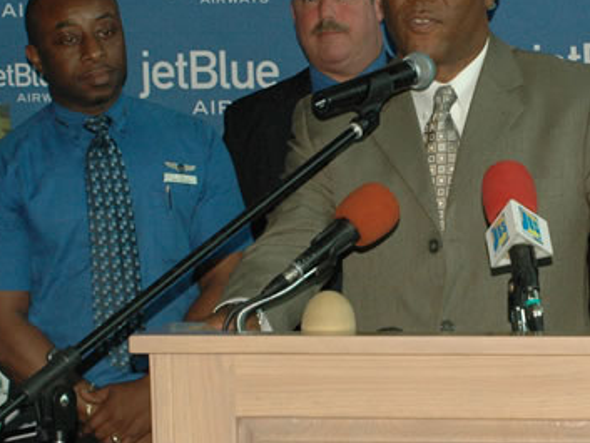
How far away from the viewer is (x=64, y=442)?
2.02 m

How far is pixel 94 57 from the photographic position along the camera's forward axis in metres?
3.68

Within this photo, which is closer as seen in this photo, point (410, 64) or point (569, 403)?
point (569, 403)

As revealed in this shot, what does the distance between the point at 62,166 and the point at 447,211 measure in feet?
5.01

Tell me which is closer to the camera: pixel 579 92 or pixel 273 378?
pixel 273 378

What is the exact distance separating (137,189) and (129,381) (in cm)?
54

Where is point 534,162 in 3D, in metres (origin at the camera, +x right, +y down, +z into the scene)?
(0.47, -0.12, 2.48)

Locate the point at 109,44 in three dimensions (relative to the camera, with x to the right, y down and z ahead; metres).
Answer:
(-0.53, -0.51, 3.71)

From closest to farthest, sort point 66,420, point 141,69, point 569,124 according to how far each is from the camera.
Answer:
1. point 66,420
2. point 569,124
3. point 141,69

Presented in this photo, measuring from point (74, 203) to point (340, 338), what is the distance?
81.6 inches

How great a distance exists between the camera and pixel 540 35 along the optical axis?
13.5ft

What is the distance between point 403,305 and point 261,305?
0.71 meters

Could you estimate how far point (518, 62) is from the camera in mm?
2657

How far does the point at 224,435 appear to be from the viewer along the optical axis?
1.72 m

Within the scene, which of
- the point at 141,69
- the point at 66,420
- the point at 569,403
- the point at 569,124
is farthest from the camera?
the point at 141,69

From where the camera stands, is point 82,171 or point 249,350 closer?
point 249,350

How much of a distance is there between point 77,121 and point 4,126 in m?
0.71

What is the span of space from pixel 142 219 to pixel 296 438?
1989mm

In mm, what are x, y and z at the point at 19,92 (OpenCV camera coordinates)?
(-918, -427, 4346)

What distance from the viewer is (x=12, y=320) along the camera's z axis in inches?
143

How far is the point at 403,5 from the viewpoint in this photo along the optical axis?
2580mm

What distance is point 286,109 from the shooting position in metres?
3.97

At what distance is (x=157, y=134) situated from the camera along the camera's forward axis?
3704 millimetres
